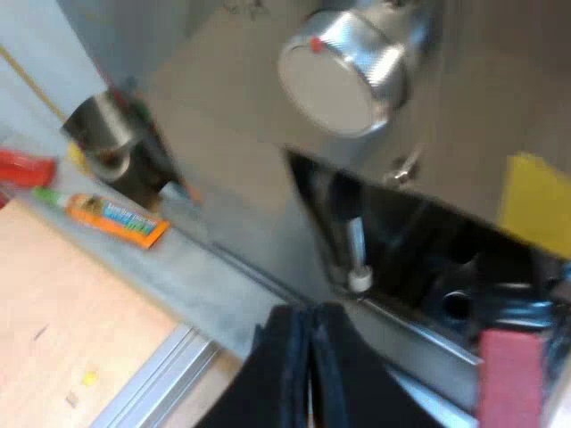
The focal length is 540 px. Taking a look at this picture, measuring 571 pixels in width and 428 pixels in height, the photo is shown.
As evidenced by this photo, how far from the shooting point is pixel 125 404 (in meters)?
0.369

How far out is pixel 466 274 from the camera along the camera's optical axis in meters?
0.356

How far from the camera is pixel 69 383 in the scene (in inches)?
16.21

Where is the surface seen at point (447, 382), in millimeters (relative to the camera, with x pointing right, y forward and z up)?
(92, 324, -93)

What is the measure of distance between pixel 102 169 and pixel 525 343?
1.163 feet

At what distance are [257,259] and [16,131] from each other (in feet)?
0.907

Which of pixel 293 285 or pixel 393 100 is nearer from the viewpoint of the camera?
pixel 393 100

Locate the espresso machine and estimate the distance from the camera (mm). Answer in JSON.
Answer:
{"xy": [241, 177], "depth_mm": 294}

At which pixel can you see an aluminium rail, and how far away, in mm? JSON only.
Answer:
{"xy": [156, 379], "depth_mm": 375}

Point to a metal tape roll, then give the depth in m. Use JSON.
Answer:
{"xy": [108, 134], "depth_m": 0.438}

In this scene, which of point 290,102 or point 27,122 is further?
point 27,122

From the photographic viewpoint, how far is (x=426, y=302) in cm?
34.8

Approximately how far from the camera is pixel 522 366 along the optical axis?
19.5 centimetres

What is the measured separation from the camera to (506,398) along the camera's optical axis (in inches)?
7.67

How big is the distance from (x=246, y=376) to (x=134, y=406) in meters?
0.313

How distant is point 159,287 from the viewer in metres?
0.389

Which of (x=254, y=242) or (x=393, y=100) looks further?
(x=254, y=242)

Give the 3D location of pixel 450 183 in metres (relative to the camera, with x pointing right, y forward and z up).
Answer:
(0.053, 0.184, 0.015)

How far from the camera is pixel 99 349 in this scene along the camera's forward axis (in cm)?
42.3

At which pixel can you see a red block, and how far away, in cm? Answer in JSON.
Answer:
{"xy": [513, 379], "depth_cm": 19.5}

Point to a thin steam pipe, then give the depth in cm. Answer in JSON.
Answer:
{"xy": [355, 253], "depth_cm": 31.1}

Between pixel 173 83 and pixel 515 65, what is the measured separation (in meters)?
0.169

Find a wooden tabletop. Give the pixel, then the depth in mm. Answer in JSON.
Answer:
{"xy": [62, 313], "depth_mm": 446}
